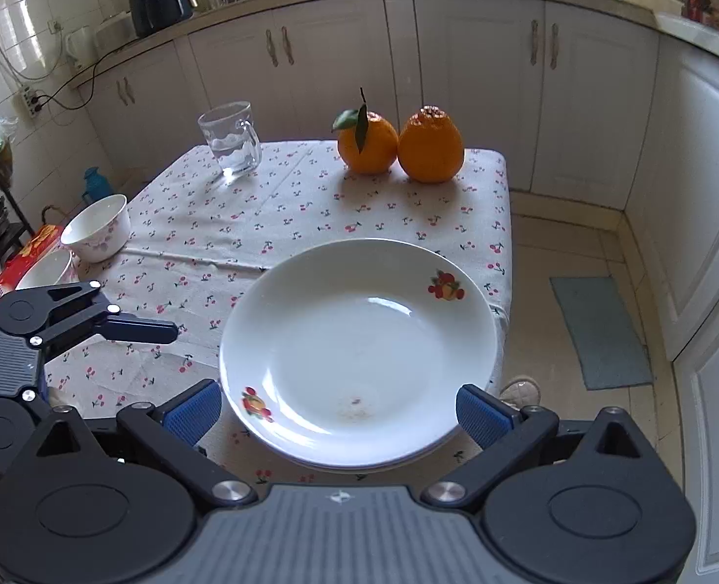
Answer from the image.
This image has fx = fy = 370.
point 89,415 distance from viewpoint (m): 0.25
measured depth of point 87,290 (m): 0.20
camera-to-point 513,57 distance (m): 0.84
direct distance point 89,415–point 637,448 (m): 0.37
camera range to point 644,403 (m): 0.69
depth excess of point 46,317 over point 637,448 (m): 0.10
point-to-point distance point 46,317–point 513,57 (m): 1.17
